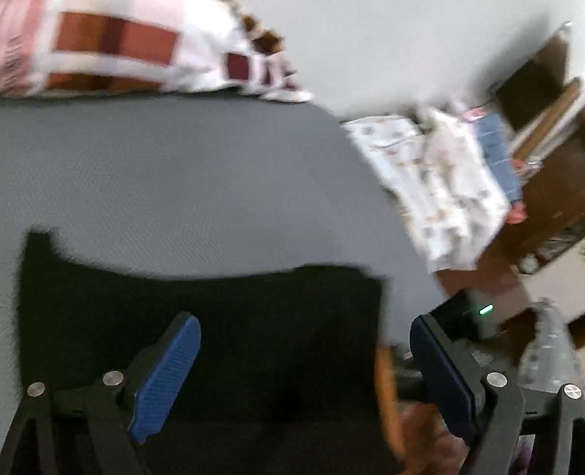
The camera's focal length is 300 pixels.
Measured from the camera, the farther of the spot at pixel 146,115 and the spot at pixel 295,153 is the spot at pixel 295,153.
The picture puts the spot at pixel 225,186 at a depth of 13.9in.
The 3D distance between the spot at pixel 172,8 and the spot at pixel 456,422 comes to 18.4in.
The range from the camera to the spot at pixel 145,165 is 11.8in.
The estimated distance from the spot at pixel 295,153 to the spot at pixel 225,186 is 6.8in.
For the spot at pixel 535,347 versus the spot at pixel 172,8, the deeper object is the spot at pixel 535,347.
From where the picture was taken, the spot at pixel 456,422 is about 2.6in away.
Taking depth into account, the spot at pixel 146,115 and the spot at pixel 145,165 are 3.6in apart.
